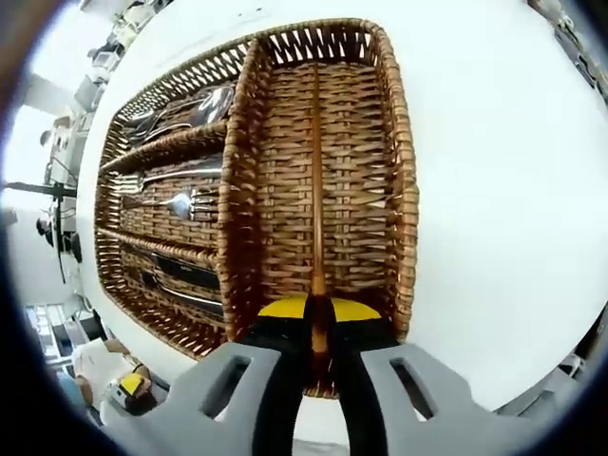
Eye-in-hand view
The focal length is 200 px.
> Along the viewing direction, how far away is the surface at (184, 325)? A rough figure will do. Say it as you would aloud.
Fourteen centimetres.
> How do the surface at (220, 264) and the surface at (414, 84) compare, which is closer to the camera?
The surface at (220, 264).
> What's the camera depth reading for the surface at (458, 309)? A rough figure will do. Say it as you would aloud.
Twelve centimetres.
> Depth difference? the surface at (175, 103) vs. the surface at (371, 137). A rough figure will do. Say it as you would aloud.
Four centimetres.
